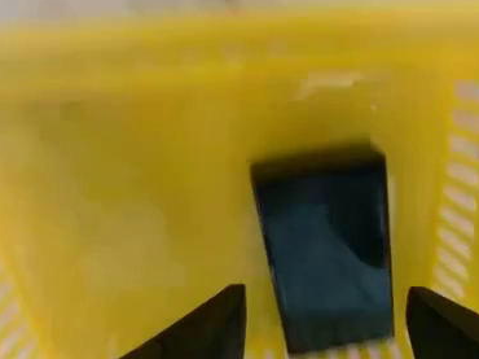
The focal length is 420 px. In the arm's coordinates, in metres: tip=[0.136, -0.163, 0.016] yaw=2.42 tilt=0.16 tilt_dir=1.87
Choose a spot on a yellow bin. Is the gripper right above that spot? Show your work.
Yellow bin: at (70, 139)
Where the gripper would land: (318, 278)
Offset right in the image ≈ -0.064 m
Offset up in the image ≈ 0.038 m
Image right, in the arm's axes = (cos(yaw), sin(yaw)) = (cos(2.42), sin(2.42)) = (-0.751, 0.661)
Image up, in the arm's axes = (-sin(yaw), cos(yaw)) = (-0.661, -0.751)
Move = offset right × image right + offset up × image up = -0.064 × (-0.751, 0.661) + 0.038 × (-0.661, -0.751) = (0.023, -0.071) m
Target = tip + move = (0.136, -0.163) + (0.023, -0.071) = (0.159, -0.234) m
Length of the move = √(0.023² + (-0.071)²) = 0.075 m
Lined up (within 0.02 m)? 0.075 ≥ 0.02, so no
